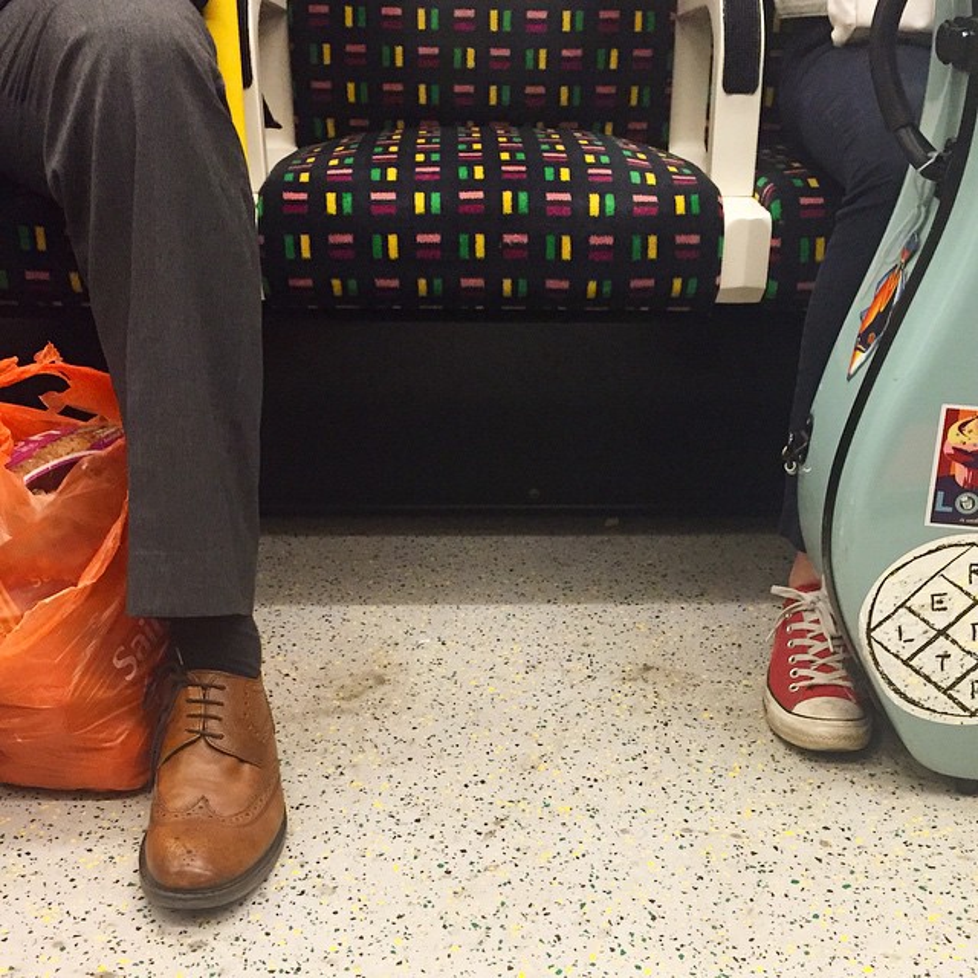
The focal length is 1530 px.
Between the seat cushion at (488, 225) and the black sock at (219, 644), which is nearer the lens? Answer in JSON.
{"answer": "black sock"}
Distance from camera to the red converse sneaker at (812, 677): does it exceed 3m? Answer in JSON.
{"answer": false}
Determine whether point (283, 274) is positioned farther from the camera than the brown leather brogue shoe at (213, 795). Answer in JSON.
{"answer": true}
